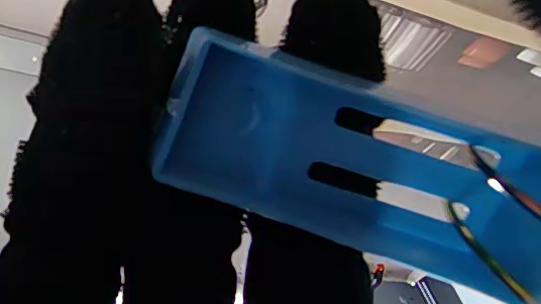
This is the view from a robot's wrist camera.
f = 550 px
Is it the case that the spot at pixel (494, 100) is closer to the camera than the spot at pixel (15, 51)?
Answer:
Nope
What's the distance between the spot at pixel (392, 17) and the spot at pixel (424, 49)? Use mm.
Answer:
96 millimetres
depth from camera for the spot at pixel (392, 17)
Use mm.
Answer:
774 millimetres
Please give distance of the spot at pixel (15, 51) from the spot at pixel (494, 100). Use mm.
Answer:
767 millimetres
